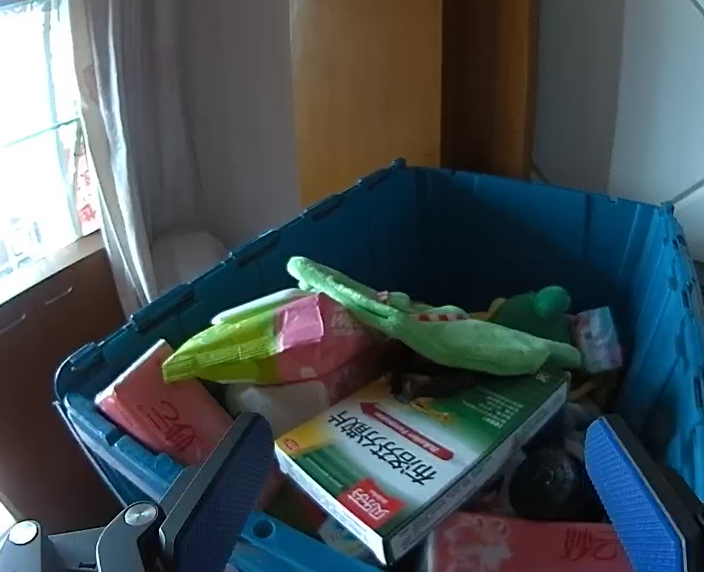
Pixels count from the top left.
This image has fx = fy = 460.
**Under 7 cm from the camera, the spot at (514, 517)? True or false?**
false

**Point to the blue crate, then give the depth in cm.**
(478, 223), 64 cm

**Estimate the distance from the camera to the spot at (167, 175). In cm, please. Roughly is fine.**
The spot at (167, 175) is at a depth of 124 cm.

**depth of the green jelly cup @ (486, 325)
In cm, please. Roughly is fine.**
I can't spot any green jelly cup.

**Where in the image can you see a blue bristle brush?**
I'd need a view that shows the blue bristle brush, and this one doesn't.

